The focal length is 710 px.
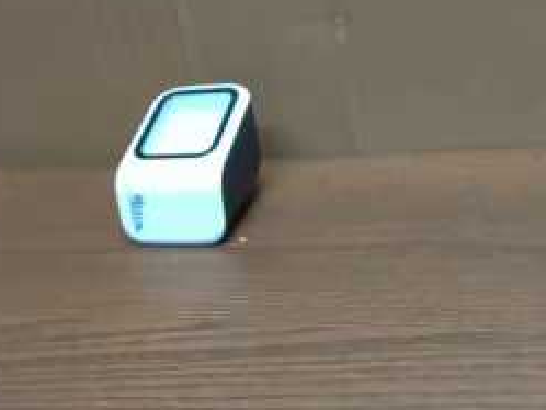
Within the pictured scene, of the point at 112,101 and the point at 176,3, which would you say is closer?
the point at 176,3

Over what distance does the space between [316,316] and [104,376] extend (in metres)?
0.13

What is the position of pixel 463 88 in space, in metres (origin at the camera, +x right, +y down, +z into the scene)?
(0.162, -0.098, 0.593)

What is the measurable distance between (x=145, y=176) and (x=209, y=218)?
0.06m

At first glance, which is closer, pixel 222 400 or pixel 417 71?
pixel 222 400

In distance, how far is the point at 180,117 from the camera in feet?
1.89

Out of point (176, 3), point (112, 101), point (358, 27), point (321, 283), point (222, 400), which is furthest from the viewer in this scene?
point (112, 101)

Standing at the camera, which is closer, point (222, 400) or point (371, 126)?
point (222, 400)

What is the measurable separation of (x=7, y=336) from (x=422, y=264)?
10.97 inches

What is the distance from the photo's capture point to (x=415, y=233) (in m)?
0.51

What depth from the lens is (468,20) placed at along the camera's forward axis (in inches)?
22.27

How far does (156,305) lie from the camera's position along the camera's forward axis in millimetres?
482

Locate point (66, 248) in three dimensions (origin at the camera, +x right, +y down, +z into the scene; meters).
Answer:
(-0.164, 0.035, 0.581)

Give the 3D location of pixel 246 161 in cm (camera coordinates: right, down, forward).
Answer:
(-2.0, -3.6, 57.8)

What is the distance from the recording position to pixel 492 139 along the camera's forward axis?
60.4 centimetres

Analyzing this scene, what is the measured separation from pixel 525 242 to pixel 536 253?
0.01 meters

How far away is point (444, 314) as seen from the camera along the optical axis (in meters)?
0.42

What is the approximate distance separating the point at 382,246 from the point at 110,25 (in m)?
0.35

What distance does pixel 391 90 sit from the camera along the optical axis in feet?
2.01

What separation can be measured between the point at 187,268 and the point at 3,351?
0.13 m

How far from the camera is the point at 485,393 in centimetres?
35.2

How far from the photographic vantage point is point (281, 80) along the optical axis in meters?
0.64

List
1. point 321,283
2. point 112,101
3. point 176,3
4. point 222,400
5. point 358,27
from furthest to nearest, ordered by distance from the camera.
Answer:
point 112,101, point 176,3, point 358,27, point 321,283, point 222,400
